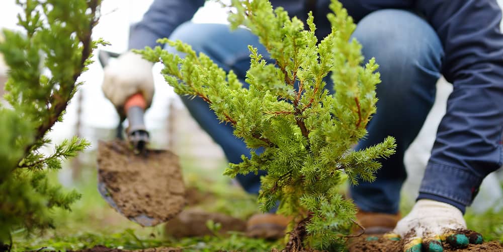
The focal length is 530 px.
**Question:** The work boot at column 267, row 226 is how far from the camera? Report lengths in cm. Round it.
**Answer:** 100cm

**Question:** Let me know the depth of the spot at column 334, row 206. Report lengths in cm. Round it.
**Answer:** 62cm

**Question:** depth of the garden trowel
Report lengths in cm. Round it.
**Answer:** 96cm

